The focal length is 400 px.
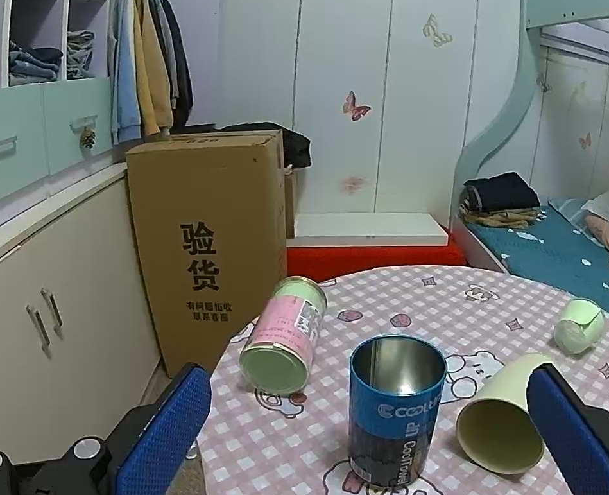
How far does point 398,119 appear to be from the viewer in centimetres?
170.7

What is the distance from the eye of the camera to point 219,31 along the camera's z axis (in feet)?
5.127

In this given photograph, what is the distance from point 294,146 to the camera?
5.187ft

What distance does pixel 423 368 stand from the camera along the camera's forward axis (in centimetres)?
26.3

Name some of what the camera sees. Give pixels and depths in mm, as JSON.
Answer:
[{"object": "pink can", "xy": [286, 347], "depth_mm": 356}, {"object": "upright blue tin", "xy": [395, 411], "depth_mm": 230}, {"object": "cardboard box", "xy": [212, 237], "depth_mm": 1163}]

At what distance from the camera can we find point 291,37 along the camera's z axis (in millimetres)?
1573

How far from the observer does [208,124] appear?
1676 mm

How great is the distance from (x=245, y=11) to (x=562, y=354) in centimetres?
173.5

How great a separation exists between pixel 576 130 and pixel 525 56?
496 millimetres

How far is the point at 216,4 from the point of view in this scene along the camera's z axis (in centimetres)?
146.1

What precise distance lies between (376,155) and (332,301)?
53.47 inches

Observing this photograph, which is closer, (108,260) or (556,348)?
(556,348)

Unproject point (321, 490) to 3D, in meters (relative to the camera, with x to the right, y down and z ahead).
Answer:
(0.007, 0.193, 0.275)

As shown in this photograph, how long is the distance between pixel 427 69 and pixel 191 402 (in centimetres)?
182.0

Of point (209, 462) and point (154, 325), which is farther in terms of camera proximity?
point (154, 325)

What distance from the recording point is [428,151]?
176.2 cm

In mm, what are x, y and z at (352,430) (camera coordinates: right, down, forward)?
(32, 133, 265)

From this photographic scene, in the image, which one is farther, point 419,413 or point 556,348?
point 556,348
